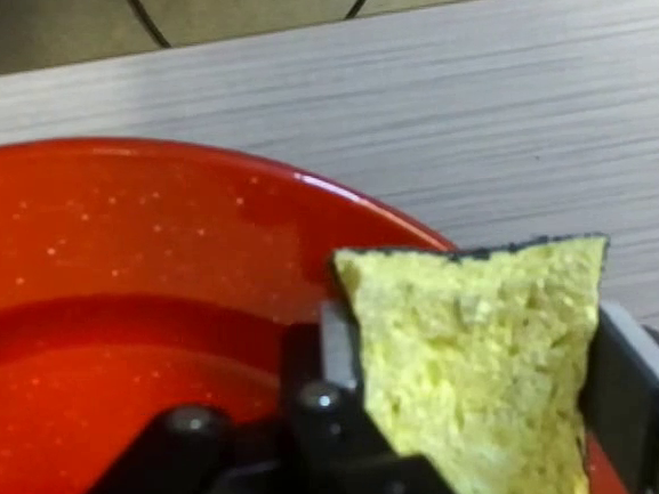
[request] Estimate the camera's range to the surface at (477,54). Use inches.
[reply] 7.6
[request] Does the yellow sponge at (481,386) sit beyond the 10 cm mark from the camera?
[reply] yes
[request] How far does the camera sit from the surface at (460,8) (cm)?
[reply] 19.2
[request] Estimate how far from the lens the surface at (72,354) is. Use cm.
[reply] 17.7
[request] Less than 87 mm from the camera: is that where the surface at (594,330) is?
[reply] no
